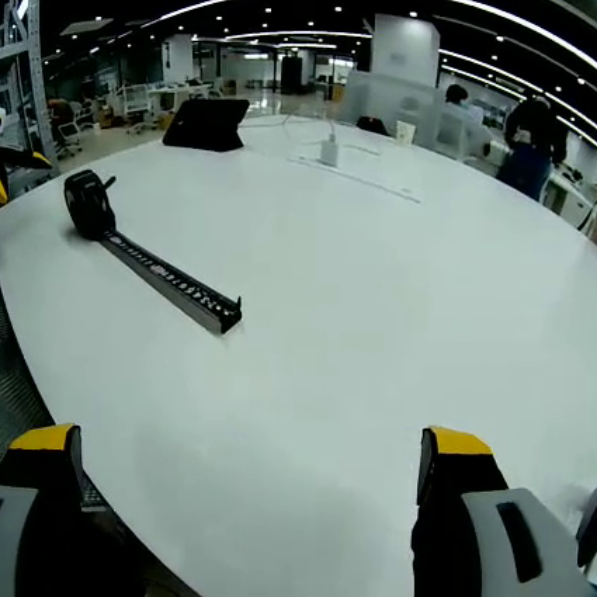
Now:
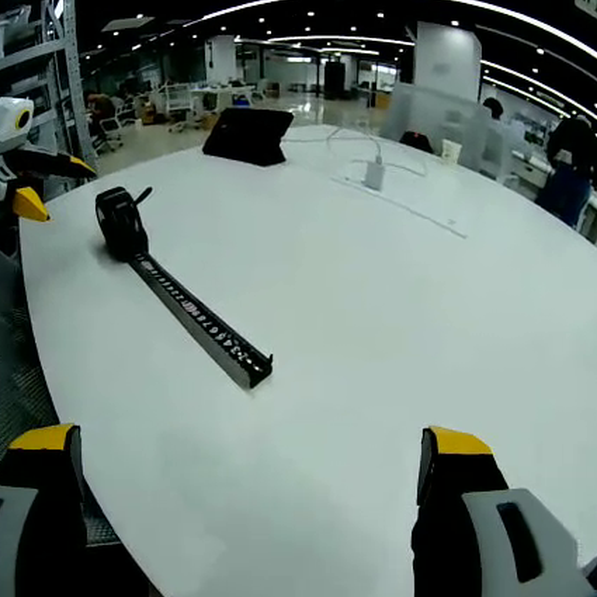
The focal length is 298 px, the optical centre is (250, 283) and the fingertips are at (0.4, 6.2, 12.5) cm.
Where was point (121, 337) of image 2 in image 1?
[93, 304]
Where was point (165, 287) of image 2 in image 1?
[133, 256]
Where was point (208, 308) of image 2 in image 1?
[176, 268]
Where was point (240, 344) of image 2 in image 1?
[209, 295]
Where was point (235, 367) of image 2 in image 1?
[205, 314]
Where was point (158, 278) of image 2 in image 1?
[126, 250]
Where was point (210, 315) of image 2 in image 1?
[178, 273]
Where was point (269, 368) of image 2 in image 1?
[239, 312]
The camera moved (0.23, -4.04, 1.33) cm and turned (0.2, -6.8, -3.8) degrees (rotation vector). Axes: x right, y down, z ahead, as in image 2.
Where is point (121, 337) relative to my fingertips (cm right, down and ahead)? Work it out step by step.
Same point in image 1: (93, 304)
Lens distortion: too large to triangulate
Depth by eye ≈ 26.7 cm
Right of the camera ≈ -12.6 cm
Down from the camera ≈ 5.3 cm
Offset = (right, down, depth) - fingertips = (-12.6, 5.3, 26.7) - (0.4, 6.2, 12.5) = (-13.0, -0.9, 14.2) cm
Would closing now pinch that exact spot? no
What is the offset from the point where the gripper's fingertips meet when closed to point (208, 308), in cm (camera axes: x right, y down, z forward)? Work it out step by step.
Same point in image 1: (176, 268)
Lens distortion: small
Corrected for the turn = (176, 268) rotated by (-0.2, 6.8, 3.8) degrees = (214, 266)
Disparity in y = 266 - 308 = -42 px
Pixels from centre = 266 - 283 = -17 px
Depth = (focal length * move down - pixels from centre * move ahead) / disparity = (298 * (-4.04) - (-17) * 1.33) / (-42) = (-1203.92 - (-22.61)) / (-42) = -1181.31 / (-42) = 28.1 cm
Right of the camera = (x - centre x) * depth / focal length = (208 - 250) * 28.1 / 298 = -4.0 cm
Down from the camera = (y - centre y) * depth / focal length = (308 - 283) * 28.1 / 298 = 2.4 cm
Offset = (right, down, depth) - fingertips = (-4.0, 2.4, 28.1) - (0.4, 6.2, 12.5) = (-4.4, -3.8, 15.6) cm
Would closing now pinch that exact spot? no
